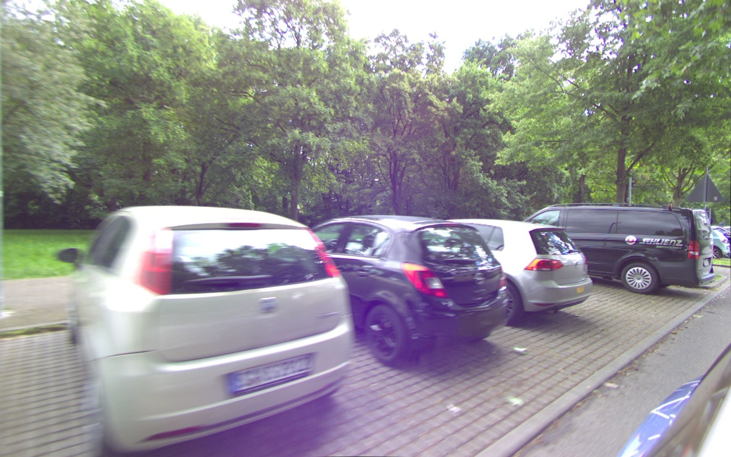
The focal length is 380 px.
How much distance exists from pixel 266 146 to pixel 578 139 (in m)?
13.2

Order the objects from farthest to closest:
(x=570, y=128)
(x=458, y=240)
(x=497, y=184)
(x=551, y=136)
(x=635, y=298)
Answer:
(x=497, y=184)
(x=551, y=136)
(x=570, y=128)
(x=635, y=298)
(x=458, y=240)

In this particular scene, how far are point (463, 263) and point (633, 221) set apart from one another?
682 cm

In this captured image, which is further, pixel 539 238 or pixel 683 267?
pixel 683 267

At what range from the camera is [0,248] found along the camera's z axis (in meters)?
4.68

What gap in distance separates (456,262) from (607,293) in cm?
603

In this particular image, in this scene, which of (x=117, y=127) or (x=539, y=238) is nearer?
(x=539, y=238)

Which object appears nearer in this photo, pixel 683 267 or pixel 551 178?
pixel 683 267

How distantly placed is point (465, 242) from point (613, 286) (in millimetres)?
6040

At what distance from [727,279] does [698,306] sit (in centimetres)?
476

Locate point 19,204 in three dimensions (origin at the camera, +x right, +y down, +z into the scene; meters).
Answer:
(-28.74, -1.58, 31.85)

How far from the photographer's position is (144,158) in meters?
18.8

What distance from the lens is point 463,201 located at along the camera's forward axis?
2190cm

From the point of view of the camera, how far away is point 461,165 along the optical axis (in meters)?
21.8

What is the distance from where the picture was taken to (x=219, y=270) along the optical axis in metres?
3.43

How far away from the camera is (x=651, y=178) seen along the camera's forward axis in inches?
1318

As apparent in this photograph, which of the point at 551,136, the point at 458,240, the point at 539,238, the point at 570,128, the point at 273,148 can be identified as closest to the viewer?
the point at 458,240

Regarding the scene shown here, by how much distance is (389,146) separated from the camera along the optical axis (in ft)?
66.7

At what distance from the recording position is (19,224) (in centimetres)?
3209

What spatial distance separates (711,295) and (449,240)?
733 centimetres

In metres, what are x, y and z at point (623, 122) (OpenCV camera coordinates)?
(7.61, -2.85, 10.94)

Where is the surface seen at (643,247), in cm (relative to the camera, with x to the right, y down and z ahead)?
(615, 50, 822)

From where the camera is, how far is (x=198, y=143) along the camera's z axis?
1878 cm
